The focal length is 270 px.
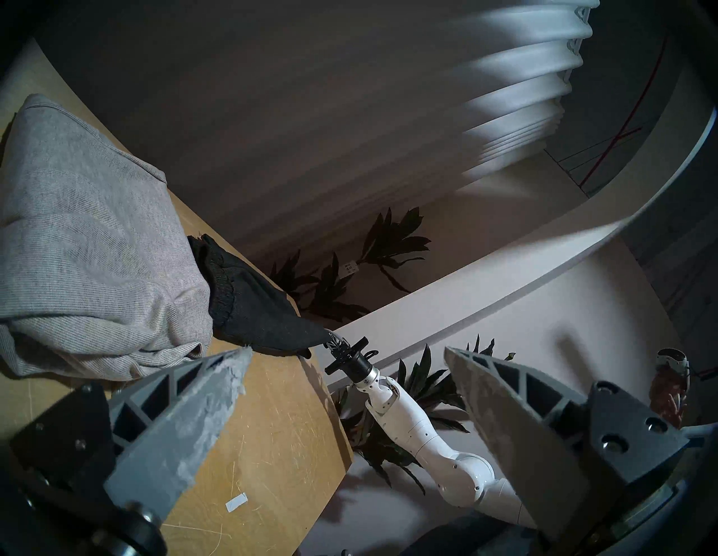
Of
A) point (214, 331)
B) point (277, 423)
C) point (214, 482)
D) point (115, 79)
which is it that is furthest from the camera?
point (115, 79)

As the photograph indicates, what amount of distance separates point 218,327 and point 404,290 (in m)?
1.420

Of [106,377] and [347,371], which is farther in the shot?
[347,371]

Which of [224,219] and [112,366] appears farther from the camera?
[224,219]

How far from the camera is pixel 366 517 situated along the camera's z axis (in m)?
1.418

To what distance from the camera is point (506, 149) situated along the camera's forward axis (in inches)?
69.22

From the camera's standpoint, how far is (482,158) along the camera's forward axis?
68.56 inches

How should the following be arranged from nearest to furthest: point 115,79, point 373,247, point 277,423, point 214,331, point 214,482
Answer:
point 214,482
point 214,331
point 277,423
point 115,79
point 373,247

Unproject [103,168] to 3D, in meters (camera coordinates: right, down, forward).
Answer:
(-0.228, -0.099, 0.209)

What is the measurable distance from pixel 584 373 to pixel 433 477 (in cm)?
155.2

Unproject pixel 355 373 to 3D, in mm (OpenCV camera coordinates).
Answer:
(10, 268, 745)

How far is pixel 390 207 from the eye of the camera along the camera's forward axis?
5.791 feet

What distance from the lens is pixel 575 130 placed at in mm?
2274

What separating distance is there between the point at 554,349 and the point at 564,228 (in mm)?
801

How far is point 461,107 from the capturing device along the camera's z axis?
1.283 meters

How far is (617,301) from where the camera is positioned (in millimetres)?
1590

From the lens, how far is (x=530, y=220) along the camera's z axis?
187.8cm

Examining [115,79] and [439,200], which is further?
[439,200]

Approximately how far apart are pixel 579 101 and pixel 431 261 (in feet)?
7.185

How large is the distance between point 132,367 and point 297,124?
104.2cm

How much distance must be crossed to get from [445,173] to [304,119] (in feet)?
3.450

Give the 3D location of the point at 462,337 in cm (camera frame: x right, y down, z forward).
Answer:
(68.1, 38.1, 164.7)

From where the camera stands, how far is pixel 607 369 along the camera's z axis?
147.0 centimetres
